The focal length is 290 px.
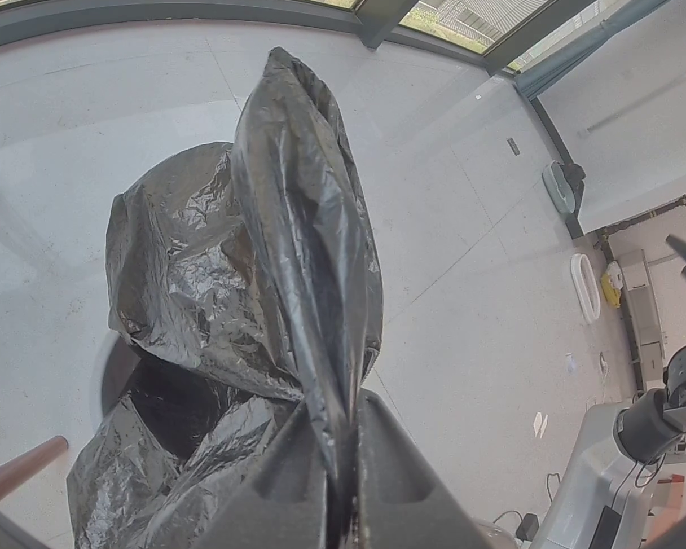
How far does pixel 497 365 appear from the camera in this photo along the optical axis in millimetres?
878

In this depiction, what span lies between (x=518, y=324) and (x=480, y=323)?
27.7 cm

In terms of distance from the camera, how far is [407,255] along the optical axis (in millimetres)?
728

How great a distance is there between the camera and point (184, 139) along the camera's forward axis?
457 mm

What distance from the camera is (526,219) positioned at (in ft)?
4.095

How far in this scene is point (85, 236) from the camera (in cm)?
34.6

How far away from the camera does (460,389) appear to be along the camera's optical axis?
0.754 metres

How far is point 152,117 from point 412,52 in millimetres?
1121

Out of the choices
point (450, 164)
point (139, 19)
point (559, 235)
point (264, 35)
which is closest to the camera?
point (139, 19)

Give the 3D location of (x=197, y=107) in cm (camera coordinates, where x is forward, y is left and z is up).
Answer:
(47.7, 28.9, 32.5)

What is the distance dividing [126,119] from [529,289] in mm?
1424

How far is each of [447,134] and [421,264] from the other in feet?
1.934

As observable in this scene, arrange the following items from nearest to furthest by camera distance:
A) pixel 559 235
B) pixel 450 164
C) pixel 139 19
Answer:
1. pixel 139 19
2. pixel 450 164
3. pixel 559 235

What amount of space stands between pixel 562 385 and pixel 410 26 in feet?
6.016

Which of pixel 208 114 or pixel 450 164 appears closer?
pixel 208 114

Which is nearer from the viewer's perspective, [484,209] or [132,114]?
[132,114]

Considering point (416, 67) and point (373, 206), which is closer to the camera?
point (373, 206)

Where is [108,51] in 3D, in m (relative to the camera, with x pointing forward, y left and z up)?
(0.371, 0.474, 0.434)

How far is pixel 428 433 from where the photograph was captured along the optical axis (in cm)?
66.2

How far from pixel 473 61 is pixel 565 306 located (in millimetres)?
1533

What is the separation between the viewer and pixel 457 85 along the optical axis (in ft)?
3.897

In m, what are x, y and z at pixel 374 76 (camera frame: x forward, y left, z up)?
(0.820, -0.108, 0.645)

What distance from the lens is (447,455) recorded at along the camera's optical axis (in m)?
0.685
